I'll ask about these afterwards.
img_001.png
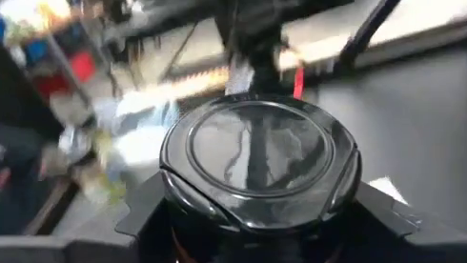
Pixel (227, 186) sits 6.8cm from the camera.
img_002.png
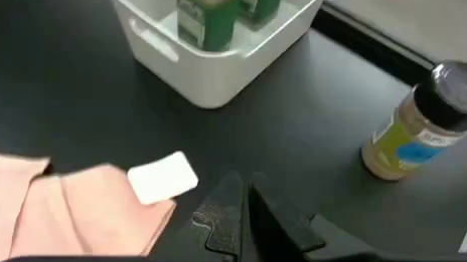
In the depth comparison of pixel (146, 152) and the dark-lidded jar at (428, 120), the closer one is the dark-lidded jar at (428, 120).
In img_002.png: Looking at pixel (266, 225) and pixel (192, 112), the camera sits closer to pixel (266, 225).
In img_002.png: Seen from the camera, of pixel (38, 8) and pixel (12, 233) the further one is pixel (38, 8).
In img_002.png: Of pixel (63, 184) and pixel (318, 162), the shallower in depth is pixel (63, 184).
